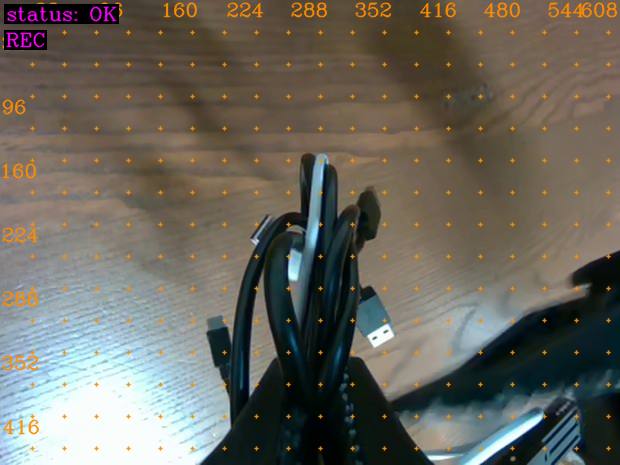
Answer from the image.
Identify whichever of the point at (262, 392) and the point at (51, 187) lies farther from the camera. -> the point at (51, 187)
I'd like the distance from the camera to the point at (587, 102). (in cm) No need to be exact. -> about 58 centimeters
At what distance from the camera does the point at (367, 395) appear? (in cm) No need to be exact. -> about 7 centimeters
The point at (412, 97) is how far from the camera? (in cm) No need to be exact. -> about 38 centimeters
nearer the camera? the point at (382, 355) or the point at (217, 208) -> the point at (217, 208)
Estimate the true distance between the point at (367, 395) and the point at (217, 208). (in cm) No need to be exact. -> about 23 centimeters
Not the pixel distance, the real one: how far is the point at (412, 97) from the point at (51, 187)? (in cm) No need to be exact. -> about 30 centimeters
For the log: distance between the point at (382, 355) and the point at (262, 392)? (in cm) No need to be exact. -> about 33 centimeters
